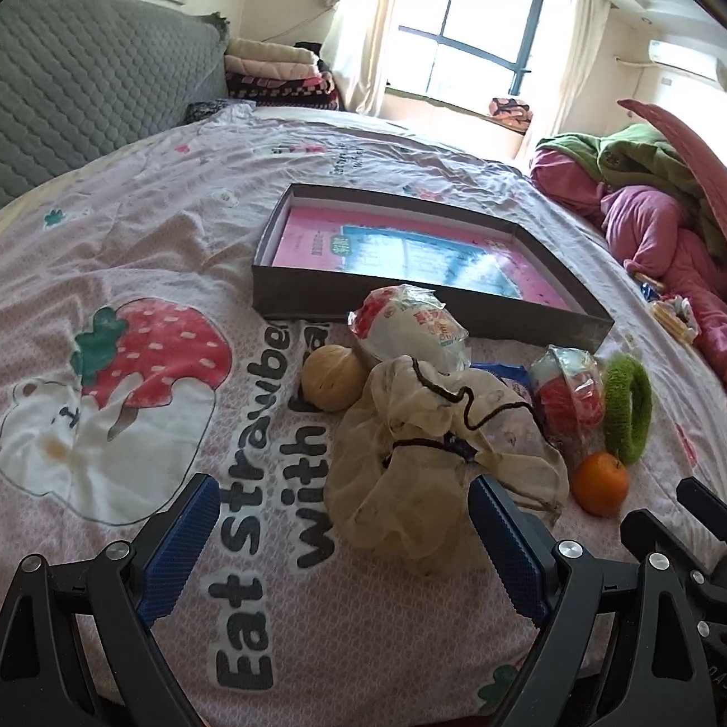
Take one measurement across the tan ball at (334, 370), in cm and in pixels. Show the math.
Real size ≈ 3.5 cm
Edge pixels: (329, 412), (338, 344)
Size in the image = sqrt((338 - 329)^2 + (412 - 344)^2) = 69 px
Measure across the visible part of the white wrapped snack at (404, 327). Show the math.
Real size ≈ 6.2 cm
Edge pixels: (348, 323), (466, 332)
Size in the image = sqrt((466 - 348)^2 + (332 - 323)^2) = 118 px
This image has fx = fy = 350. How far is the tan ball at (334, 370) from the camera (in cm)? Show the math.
Distance from the camera = focal length * real size / size in the image = 350 * 3.5 / 69 = 17.8 cm
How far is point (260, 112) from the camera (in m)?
1.09
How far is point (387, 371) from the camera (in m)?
0.14
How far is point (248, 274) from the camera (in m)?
0.25
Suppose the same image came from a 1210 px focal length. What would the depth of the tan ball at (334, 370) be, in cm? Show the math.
Distance from the camera = focal length * real size / size in the image = 1210 * 3.5 / 69 = 61.4 cm
